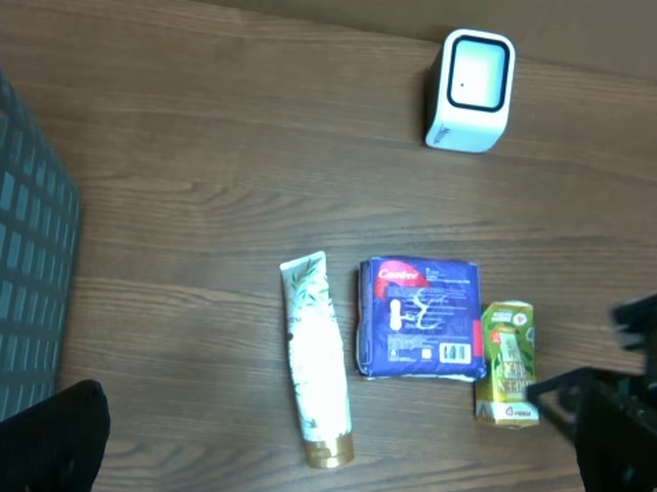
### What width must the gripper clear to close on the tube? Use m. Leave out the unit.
0.052

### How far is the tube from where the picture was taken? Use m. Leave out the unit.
0.448

